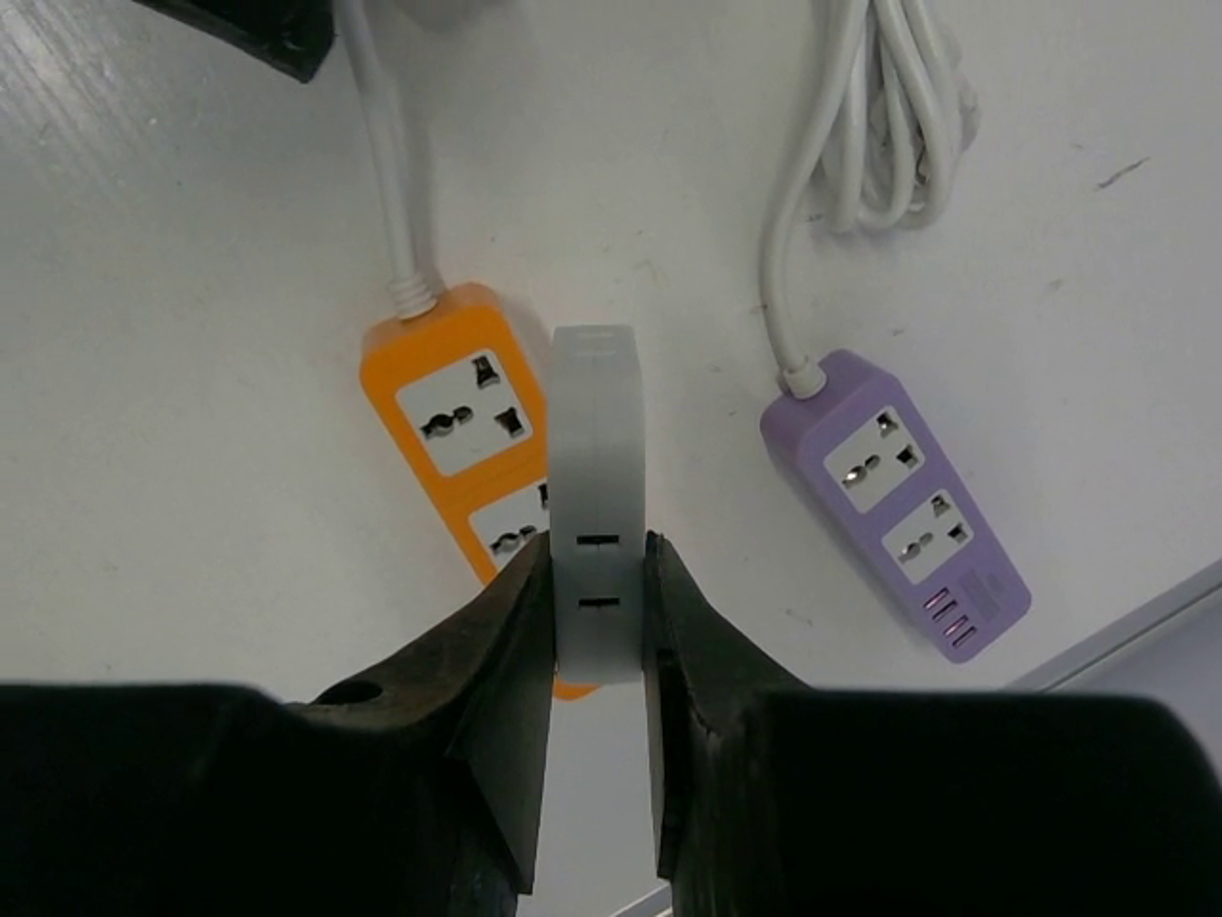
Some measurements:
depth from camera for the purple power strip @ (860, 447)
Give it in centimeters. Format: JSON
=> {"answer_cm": 28.5}
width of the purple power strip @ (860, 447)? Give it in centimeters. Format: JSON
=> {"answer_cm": 5.0}
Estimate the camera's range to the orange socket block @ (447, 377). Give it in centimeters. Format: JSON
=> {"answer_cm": 23.4}
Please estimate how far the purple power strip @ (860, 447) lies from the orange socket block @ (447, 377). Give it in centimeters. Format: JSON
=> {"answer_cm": 15.5}
